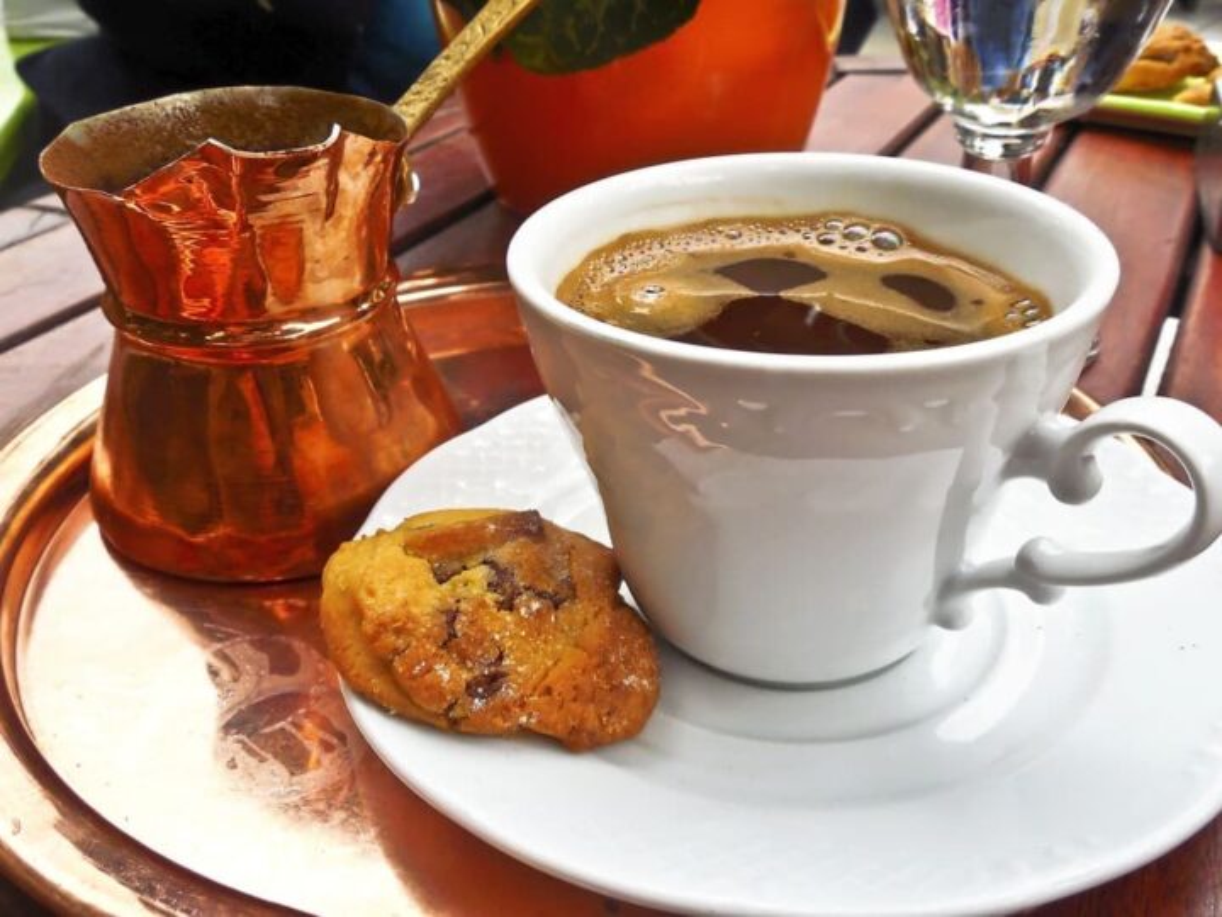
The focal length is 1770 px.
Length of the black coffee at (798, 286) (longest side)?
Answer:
Physically, the black coffee at (798, 286) is about 6.7 centimeters in length.
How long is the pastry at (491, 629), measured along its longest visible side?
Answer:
The estimated length of the pastry at (491, 629) is 4.3 centimeters.
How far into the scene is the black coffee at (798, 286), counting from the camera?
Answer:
The black coffee at (798, 286) lies at roughly 24.9 centimeters from the camera.
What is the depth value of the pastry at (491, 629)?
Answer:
From the lens, the pastry at (491, 629) is about 22.0 centimeters away.
